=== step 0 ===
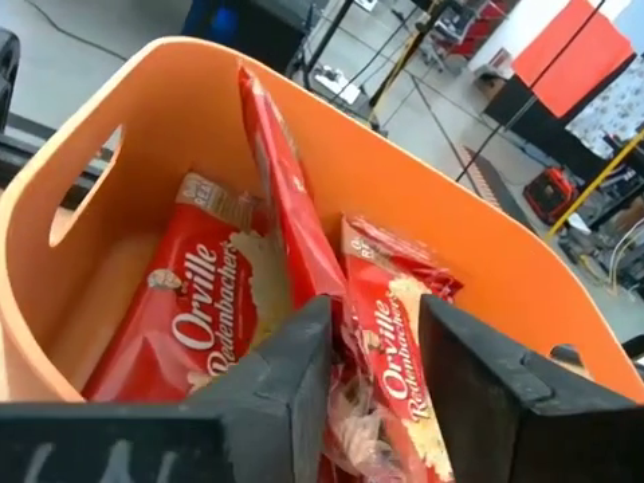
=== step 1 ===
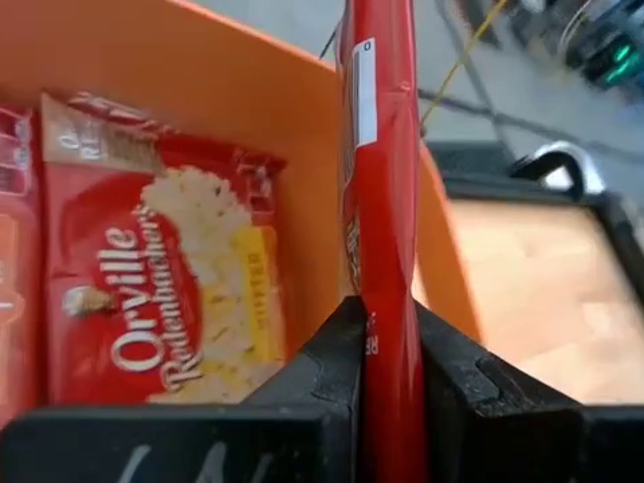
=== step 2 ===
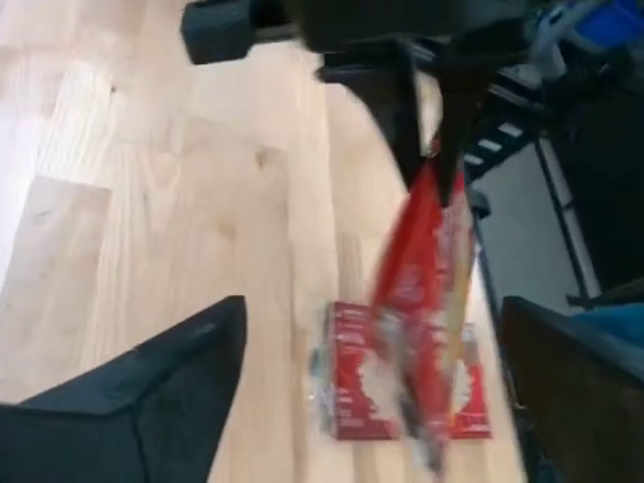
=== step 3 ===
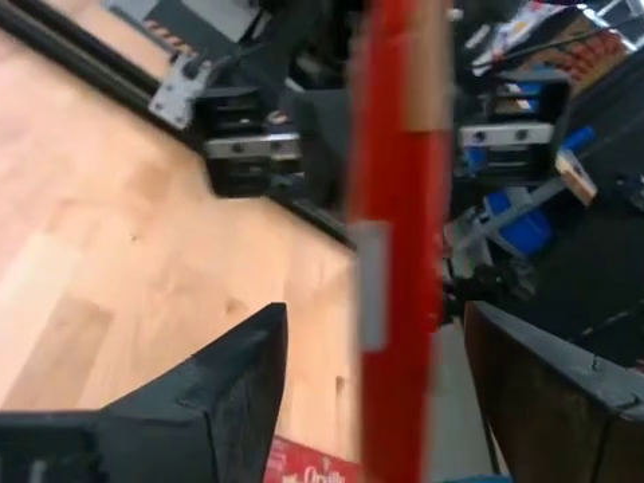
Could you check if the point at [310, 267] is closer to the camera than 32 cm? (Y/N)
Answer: N.
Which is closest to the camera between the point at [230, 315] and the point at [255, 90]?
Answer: The point at [255, 90], I think.
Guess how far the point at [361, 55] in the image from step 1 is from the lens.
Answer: 9.9 cm from the camera.
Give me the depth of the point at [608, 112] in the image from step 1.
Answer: 392.1 cm, roughly.
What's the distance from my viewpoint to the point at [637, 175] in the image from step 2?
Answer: It's 193.7 cm away.
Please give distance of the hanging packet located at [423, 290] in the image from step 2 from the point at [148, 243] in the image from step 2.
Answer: Just about 22.5 cm.
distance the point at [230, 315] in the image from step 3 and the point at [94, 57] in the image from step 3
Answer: 37.7 cm or so.
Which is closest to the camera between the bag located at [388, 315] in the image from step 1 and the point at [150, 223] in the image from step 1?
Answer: The bag located at [388, 315] in the image from step 1 is in front.
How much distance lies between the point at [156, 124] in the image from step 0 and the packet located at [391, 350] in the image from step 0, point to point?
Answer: 15.3 cm or so.
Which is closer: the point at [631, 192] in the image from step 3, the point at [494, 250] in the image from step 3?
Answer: The point at [631, 192] in the image from step 3, by the look of it.
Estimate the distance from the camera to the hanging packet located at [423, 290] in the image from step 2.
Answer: 15.9 cm.
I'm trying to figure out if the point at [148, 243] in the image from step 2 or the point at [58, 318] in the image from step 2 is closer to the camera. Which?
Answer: The point at [58, 318] in the image from step 2, I think.
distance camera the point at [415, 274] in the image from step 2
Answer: It's 15.8 cm away.
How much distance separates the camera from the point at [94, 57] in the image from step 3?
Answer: 56.6 cm or so.
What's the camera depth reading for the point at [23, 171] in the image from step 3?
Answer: The depth is 43.5 cm.
